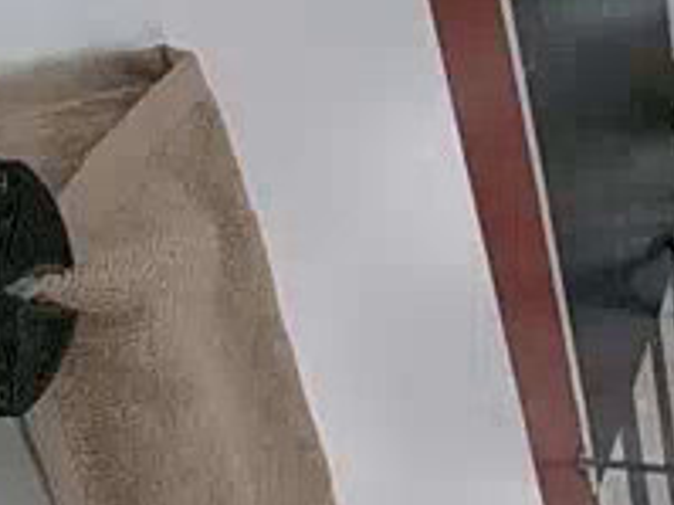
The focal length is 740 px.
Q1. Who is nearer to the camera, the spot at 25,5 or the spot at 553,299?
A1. spot at 25,5

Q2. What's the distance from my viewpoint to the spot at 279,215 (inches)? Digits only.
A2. 14.9

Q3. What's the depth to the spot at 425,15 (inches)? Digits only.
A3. 19.7

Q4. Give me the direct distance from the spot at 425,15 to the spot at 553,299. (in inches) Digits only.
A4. 119.6

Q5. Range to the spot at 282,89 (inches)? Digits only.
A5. 15.1

